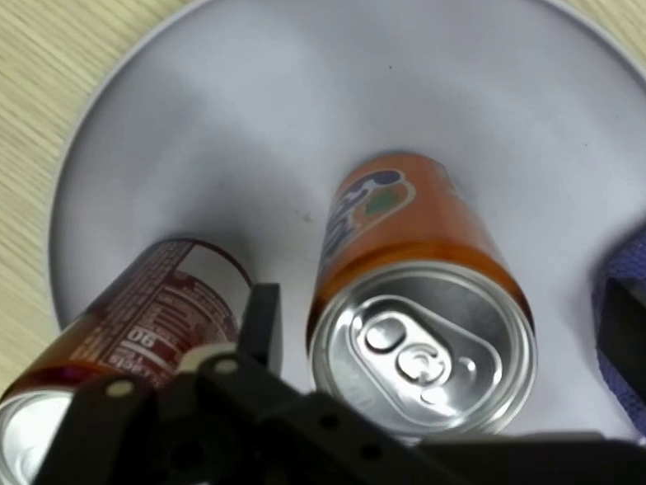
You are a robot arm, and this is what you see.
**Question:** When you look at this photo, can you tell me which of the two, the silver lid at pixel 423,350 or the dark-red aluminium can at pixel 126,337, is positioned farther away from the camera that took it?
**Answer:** the dark-red aluminium can

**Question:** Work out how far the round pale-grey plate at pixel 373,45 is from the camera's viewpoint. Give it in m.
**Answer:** 0.214 m

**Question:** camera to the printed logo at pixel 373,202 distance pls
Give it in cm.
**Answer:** 17.7 cm

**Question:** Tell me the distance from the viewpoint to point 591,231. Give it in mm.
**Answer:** 236 mm

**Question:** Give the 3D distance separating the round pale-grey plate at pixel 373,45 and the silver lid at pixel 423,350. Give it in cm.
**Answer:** 12.0 cm

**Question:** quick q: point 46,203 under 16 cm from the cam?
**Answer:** no

